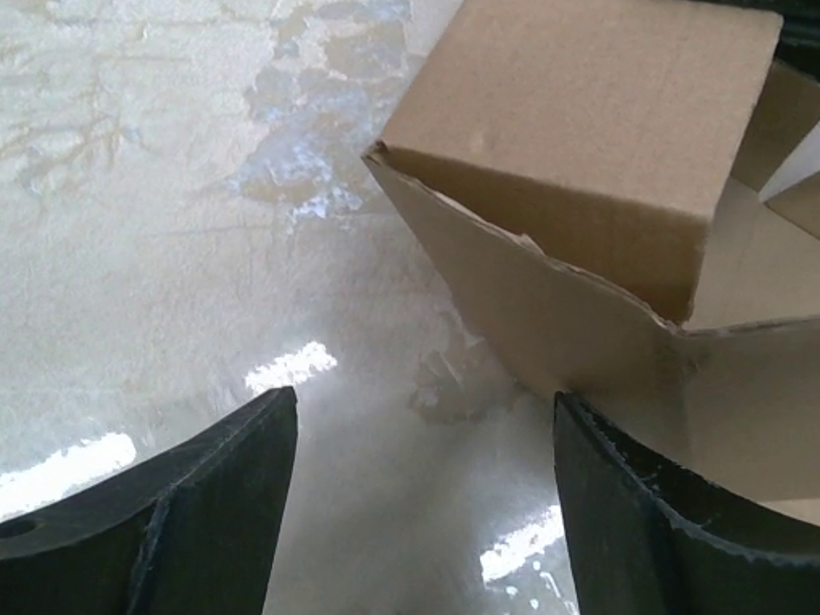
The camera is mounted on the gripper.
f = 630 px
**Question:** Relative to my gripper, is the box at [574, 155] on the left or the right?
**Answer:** Right.

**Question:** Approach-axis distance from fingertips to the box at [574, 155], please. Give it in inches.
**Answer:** About 0.2in.

